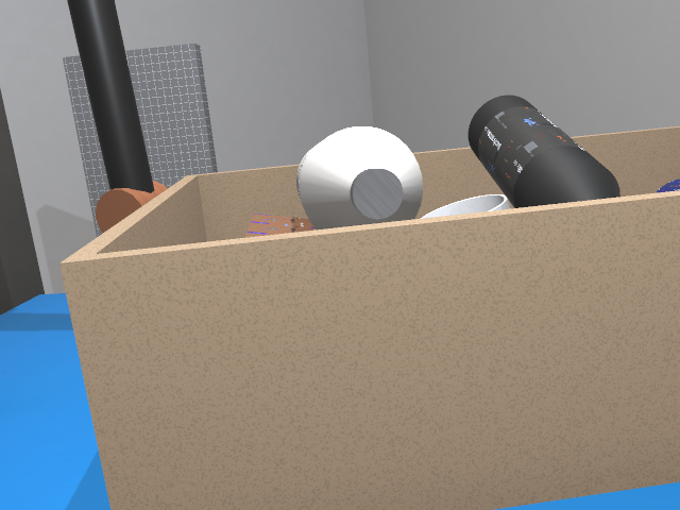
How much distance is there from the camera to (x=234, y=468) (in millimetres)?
337

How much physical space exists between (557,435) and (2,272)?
2.517 ft

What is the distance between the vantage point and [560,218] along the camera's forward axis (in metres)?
0.32

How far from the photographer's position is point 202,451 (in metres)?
0.33

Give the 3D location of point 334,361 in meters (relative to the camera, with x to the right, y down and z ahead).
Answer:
(-0.003, 0.056, 0.328)

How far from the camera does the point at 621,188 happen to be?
723mm

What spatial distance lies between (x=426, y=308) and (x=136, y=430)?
16.3 centimetres

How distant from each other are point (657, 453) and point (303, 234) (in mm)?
240

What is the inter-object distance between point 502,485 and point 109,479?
0.701 ft

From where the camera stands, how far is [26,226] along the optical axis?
0.91m

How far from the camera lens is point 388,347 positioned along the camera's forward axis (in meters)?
0.33

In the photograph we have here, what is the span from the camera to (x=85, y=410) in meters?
0.54

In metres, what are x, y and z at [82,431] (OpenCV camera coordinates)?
(-0.202, 0.139, 0.499)

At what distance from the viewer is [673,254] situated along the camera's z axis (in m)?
0.33

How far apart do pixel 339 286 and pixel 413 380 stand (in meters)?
0.07

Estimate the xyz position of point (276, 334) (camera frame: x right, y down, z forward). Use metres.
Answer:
(-0.032, 0.040, 0.322)

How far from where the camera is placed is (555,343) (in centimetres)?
33.6
